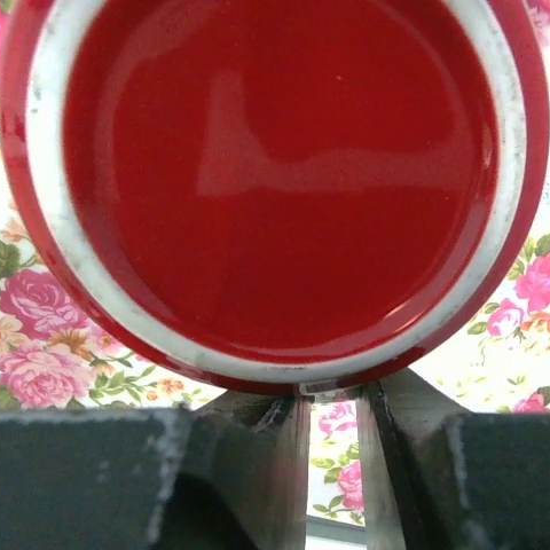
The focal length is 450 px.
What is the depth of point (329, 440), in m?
0.201
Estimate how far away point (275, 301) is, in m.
0.084
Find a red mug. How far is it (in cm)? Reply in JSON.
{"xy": [281, 194], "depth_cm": 7.8}
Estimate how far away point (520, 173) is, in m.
0.077
